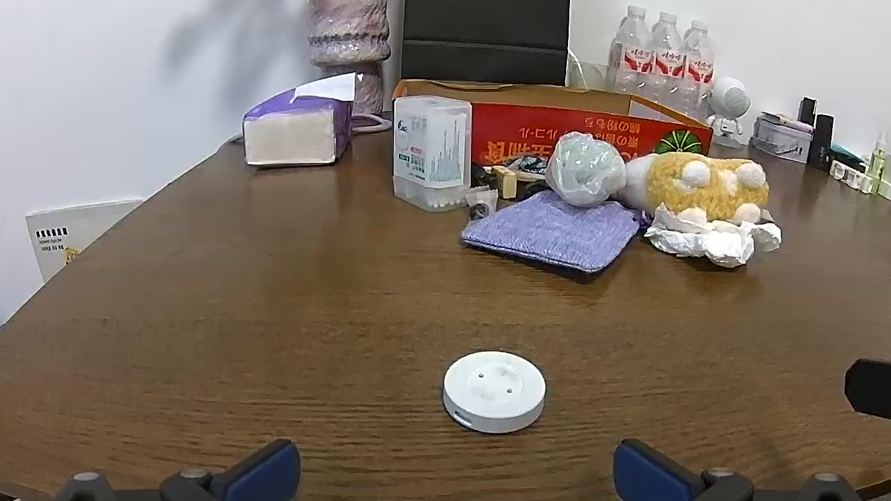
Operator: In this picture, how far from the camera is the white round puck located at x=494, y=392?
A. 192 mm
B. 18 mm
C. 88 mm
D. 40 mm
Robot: A
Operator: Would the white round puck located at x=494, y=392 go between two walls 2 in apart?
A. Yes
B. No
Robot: A
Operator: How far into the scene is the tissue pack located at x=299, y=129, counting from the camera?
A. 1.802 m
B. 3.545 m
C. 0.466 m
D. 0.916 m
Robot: C
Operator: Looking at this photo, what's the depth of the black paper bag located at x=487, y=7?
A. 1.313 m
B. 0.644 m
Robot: B
